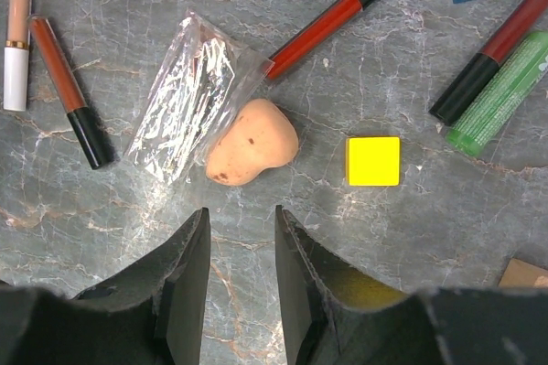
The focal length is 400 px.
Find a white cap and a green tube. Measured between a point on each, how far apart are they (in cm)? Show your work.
White cap: pixel (17, 55), depth ≈ 24.8 cm
Green tube: pixel (531, 59), depth ≈ 19.4 cm
Gap in the image plane ≈ 28.7 cm
Depth gap = 24.8 − 19.4 = 5.4 cm
Total distance = √(gap in the image plane² + depth gap²) = √(28.7² + 5.4²) = 29.2 cm
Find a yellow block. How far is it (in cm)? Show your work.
Pixel: (370, 151)
Opposite edges: (346, 161), (399, 161)
Size in pixels = 399 − 346 = 53 px
True size ≈ 2.7 cm
Depth = focal length × true size ÷ size in pixels = 400 × 2.7 ÷ 53 = 20.4 cm
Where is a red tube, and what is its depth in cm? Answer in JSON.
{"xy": [346, 7], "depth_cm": 21.2}
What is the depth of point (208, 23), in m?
0.231
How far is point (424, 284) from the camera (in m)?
0.229
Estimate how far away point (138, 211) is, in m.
0.255
